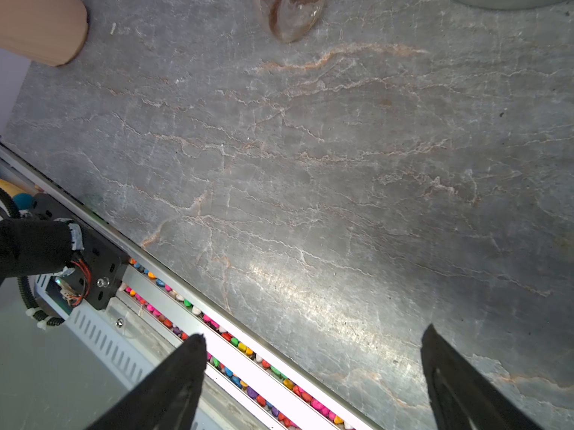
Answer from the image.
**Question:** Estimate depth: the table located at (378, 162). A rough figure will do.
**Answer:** The depth is 227 mm.

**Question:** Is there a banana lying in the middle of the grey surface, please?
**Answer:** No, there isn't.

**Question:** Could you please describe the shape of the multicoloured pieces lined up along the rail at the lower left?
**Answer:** They are small and rounded, like beads.

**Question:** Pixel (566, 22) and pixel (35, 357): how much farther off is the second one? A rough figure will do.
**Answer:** It's 212 mm deeper.

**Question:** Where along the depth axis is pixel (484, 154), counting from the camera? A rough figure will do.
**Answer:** Estimated at 194 mm.

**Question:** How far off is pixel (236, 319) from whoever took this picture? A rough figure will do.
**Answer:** About 274 mm.

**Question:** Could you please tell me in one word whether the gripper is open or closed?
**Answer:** Open

